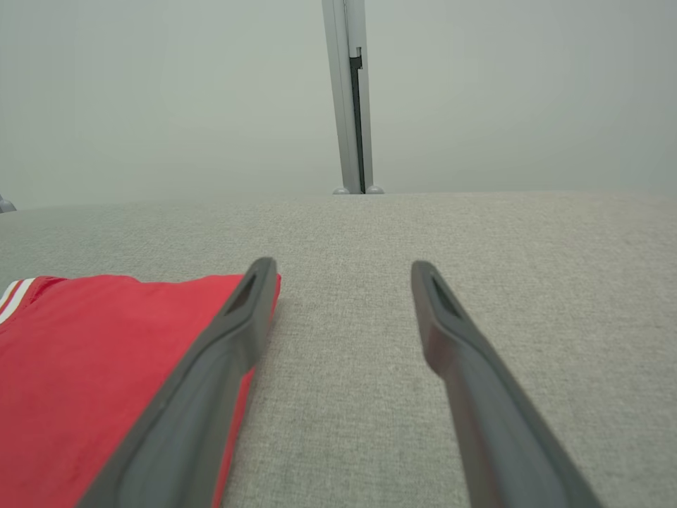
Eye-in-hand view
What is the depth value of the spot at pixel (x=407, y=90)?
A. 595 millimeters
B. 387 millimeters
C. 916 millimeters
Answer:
A
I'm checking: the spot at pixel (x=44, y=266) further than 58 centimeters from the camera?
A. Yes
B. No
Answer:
B
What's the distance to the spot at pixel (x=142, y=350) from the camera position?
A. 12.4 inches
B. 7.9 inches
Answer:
B
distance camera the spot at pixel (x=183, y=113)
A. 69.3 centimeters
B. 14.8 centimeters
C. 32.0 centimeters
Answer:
A
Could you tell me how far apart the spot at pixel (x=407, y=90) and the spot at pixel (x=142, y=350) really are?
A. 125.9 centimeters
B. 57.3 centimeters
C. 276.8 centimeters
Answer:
B
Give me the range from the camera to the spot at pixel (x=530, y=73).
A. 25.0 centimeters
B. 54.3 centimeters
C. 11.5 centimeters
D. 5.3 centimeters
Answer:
B
